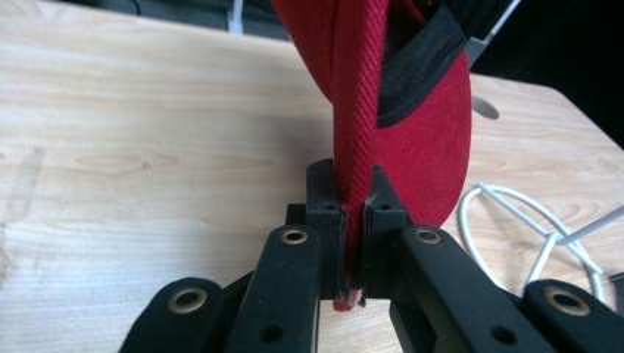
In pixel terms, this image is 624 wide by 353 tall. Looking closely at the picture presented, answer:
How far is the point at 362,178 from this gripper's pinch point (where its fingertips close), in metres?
0.029

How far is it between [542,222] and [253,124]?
29.7 cm

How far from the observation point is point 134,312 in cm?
16.4

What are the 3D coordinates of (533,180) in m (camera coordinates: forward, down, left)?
(0.361, 0.004, -0.252)

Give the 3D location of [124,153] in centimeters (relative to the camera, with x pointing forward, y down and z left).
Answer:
(22.2, -1.6, 13.1)

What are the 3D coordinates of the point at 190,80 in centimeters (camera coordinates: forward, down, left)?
(29.1, -8.9, 11.1)

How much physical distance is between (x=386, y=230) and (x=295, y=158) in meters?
0.191

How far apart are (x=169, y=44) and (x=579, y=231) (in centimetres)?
39.3

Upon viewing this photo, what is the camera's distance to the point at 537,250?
0.287 metres

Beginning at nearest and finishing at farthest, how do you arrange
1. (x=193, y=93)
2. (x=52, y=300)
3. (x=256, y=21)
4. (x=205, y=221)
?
(x=52, y=300), (x=205, y=221), (x=193, y=93), (x=256, y=21)

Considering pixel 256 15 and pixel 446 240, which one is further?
pixel 256 15

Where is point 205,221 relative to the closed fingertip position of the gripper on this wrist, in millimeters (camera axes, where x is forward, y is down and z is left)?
(95, 22, 79)

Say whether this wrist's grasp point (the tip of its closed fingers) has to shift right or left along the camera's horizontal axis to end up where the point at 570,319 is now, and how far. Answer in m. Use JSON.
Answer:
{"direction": "right", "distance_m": 0.033}

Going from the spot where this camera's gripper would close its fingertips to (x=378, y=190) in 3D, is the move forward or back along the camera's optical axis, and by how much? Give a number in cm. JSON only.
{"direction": "back", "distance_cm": 2.2}

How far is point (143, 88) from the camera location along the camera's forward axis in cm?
26.7

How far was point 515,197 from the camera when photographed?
32.5 centimetres

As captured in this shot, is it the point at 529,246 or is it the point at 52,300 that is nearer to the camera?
the point at 52,300

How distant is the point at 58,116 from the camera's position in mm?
225

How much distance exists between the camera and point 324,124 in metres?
0.309

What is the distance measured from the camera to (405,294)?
77mm

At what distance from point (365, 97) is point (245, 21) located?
1735mm

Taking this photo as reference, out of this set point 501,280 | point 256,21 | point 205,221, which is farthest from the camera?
point 256,21

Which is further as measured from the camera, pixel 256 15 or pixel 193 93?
pixel 256 15

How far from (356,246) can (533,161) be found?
39.8cm

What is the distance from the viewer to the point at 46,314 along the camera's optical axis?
153 millimetres

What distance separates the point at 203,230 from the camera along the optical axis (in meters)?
0.204

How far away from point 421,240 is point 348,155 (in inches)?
1.11
